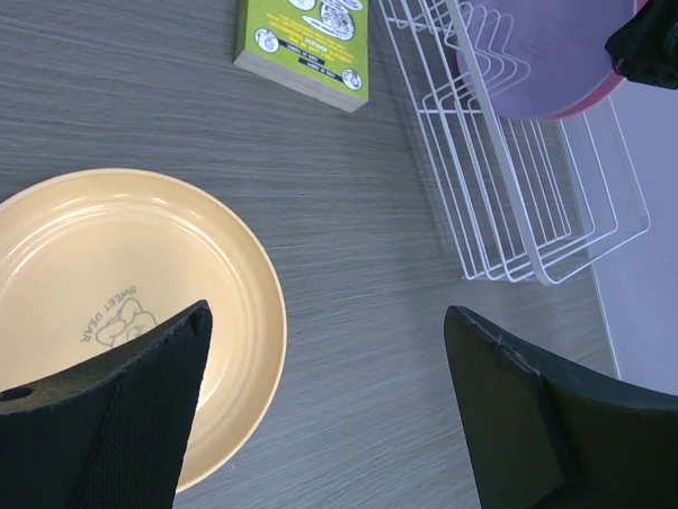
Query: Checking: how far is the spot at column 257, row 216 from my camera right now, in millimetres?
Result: I'd say 365 millimetres.
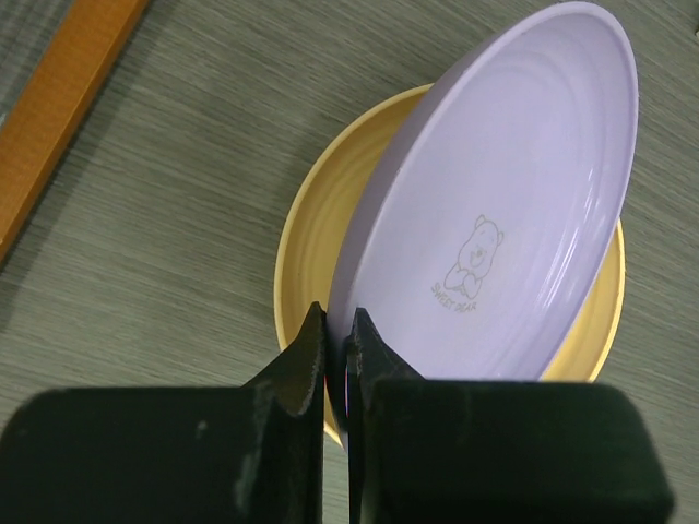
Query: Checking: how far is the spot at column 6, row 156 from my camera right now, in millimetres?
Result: I'd say 169 millimetres.
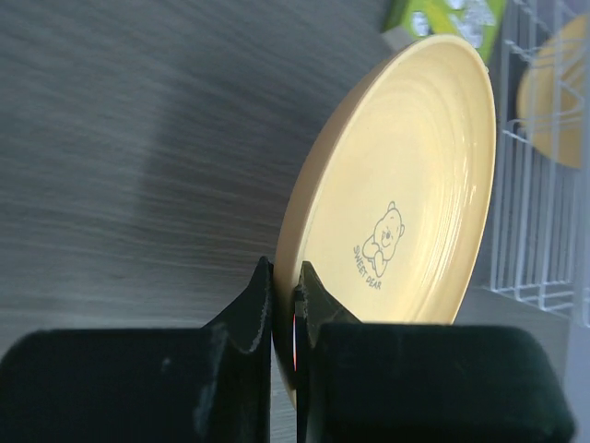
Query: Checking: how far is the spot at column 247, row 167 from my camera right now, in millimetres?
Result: I'd say 255 millimetres.
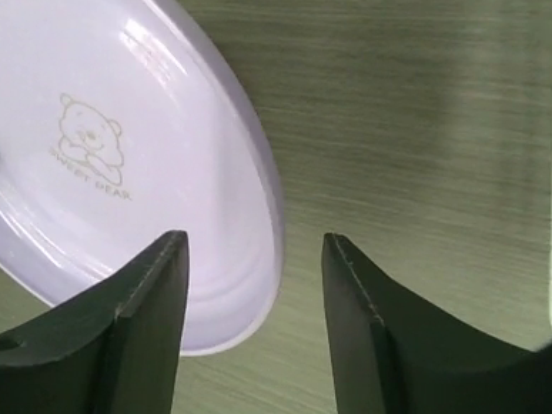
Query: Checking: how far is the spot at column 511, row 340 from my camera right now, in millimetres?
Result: I'd say 319 millimetres.
